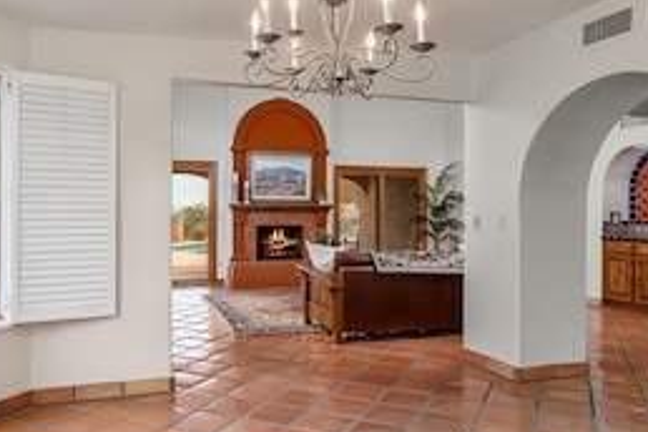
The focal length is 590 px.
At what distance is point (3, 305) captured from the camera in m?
3.48

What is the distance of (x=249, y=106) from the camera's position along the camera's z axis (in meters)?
9.58

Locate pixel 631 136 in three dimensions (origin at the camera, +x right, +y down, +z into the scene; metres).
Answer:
(3.77, -1.01, 7.54)

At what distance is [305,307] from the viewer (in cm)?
669

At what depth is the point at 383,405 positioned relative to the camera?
387 cm

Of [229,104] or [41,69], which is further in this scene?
[229,104]

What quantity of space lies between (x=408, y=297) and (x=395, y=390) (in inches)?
67.6

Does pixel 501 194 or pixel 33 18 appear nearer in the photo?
pixel 33 18

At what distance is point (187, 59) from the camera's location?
4003 millimetres

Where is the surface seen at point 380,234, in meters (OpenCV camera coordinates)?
(0.96, 0.31, 10.72)

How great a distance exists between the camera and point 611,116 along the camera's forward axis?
168 inches

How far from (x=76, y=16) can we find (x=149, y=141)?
2.99 feet

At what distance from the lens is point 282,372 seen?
15.0ft

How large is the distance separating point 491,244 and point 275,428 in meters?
2.25

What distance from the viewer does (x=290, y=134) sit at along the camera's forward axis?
9762mm

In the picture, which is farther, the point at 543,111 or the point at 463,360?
the point at 463,360

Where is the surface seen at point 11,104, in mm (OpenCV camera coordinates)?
(-1909, -684, 3428)

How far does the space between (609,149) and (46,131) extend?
6.96 m

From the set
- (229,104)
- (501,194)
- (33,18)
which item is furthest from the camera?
(229,104)

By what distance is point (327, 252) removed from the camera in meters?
5.96

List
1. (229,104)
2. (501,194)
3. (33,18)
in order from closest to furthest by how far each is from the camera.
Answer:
(33,18), (501,194), (229,104)

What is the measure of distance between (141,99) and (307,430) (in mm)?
2386

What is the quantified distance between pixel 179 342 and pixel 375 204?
587 cm
